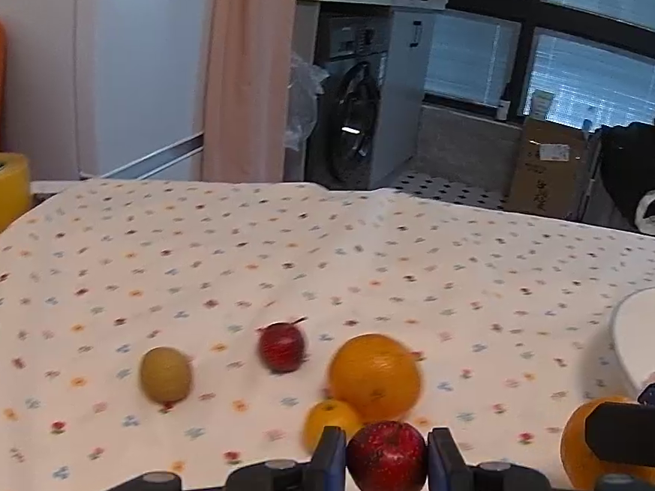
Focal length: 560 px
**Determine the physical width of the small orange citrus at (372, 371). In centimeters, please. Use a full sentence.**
To grasp the small orange citrus at (372, 371), the gripper must open about 4 cm.

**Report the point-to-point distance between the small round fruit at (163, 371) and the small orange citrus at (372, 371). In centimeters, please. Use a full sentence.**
The 3D distance between the small round fruit at (163, 371) and the small orange citrus at (372, 371) comes to 10 cm.

